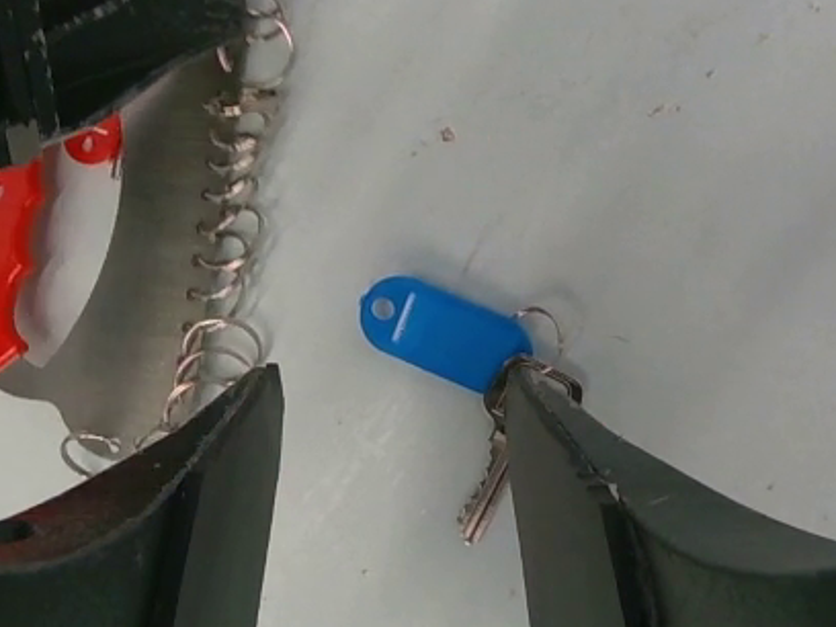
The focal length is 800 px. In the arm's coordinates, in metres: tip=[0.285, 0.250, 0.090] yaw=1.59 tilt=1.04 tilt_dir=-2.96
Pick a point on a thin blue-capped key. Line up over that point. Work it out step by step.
Thin blue-capped key: at (451, 337)
Going straight down, the gripper lands at: (463, 389)
Offset right in the image ~ -0.003 m
Offset up in the image ~ 0.014 m
Image right, in the arm's axes = (cos(yaw), sin(yaw)) = (cos(1.59), sin(1.59)) = (-0.019, 1.000)
Image up, in the arm's axes = (-sin(yaw), cos(yaw)) = (-1.000, -0.019)
Move = offset right * image right + offset up * image up = -0.003 * (-0.019, 1.000) + 0.014 * (-1.000, -0.019) = (-0.014, -0.003) m
Goal = tip + move = (0.285, 0.250) + (-0.014, -0.003) = (0.271, 0.247) m
Length of the move = sqrt((-0.014)**2 + (-0.003)**2) = 0.014 m
Lined up to begin with (within 0.02 m)? 0.014 < 0.02, so yes
